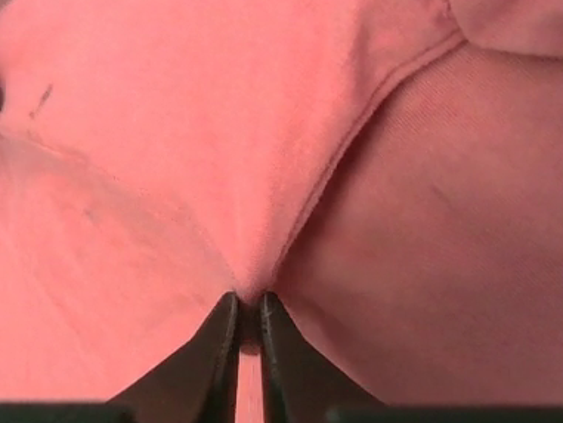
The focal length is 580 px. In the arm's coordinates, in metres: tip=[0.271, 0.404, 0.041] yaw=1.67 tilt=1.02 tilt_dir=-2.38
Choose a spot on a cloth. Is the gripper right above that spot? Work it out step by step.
Cloth: at (413, 101)
Where the gripper would land: (303, 290)
Error right in the picture: about 0.033 m
Error up in the picture: about 0.050 m
Picture right, in the arm's axes = (cos(yaw), sin(yaw)) = (cos(1.67), sin(1.67)) = (-0.099, 0.995)
Picture up, in the arm's axes = (-sin(yaw), cos(yaw)) = (-0.995, -0.099)
Move = error right * picture right + error up * picture up = 0.033 * (-0.099, 0.995) + 0.050 * (-0.995, -0.099) = (-0.053, 0.028) m
Goal = tip + move = (0.271, 0.404) + (-0.053, 0.028) = (0.218, 0.432) m
Length of the move = sqrt((-0.053)^2 + 0.028^2) = 0.060 m
Lined up (within 0.02 m)? 0.060 >= 0.02, so no
